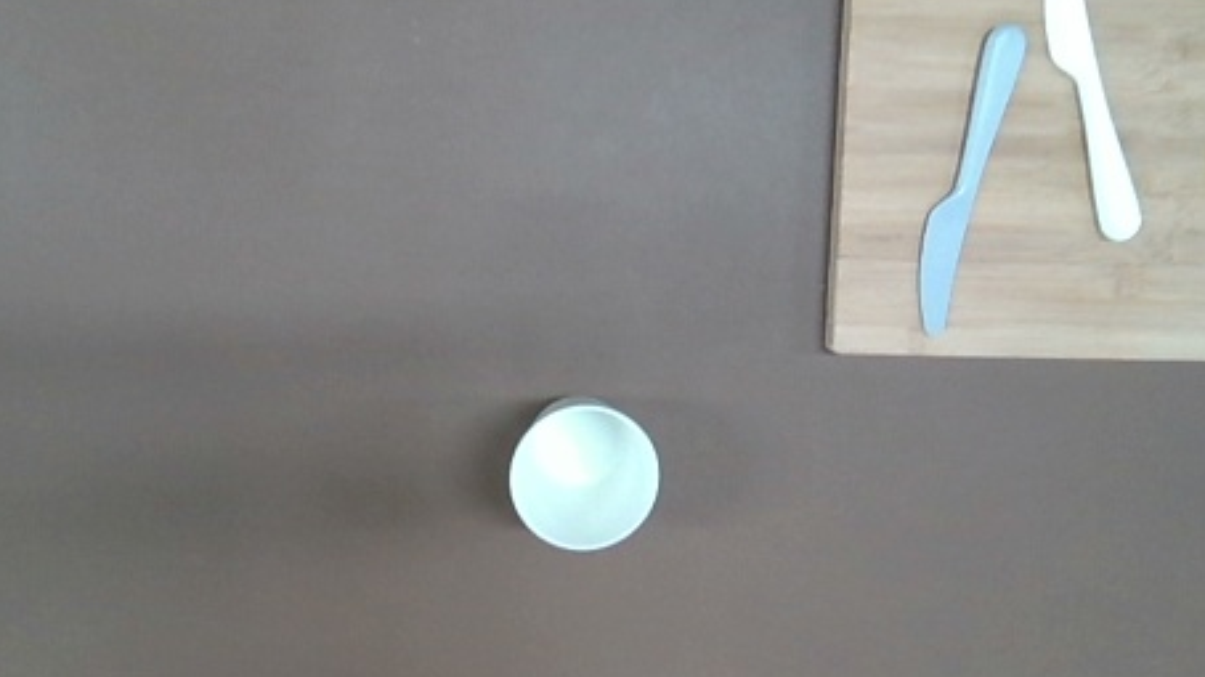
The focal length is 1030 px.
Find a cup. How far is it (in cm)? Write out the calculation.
Pixel: (587, 471)
Edges: (550, 545), (617, 409)
Size in the image = √((617 - 550)² + (545 - 409)²) = 152 px
True size ≈ 7.8 cm
Distance from the camera = focal length × true size / size in the image = 1030 × 7.8 / 152 = 52.9 cm
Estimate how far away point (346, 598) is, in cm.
62.0
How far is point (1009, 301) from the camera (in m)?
0.581
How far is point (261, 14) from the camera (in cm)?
57.1
